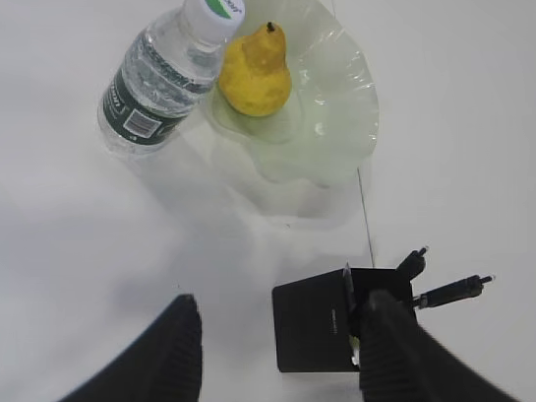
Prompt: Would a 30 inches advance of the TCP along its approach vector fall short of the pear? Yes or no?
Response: No.

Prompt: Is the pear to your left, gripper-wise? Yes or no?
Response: Yes.

